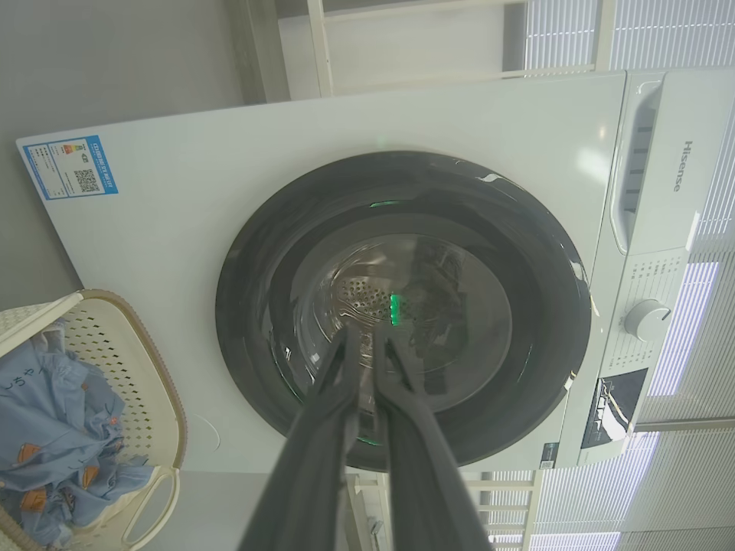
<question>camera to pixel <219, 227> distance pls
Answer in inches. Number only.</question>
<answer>17.5</answer>
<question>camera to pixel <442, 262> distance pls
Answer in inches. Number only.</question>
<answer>18.4</answer>
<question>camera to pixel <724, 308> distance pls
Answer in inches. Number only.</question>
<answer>47.8</answer>
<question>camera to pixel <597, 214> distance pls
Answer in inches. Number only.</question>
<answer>15.8</answer>
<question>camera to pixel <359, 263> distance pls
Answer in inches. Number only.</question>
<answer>19.2</answer>
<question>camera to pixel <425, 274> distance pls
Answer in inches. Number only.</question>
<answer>19.2</answer>
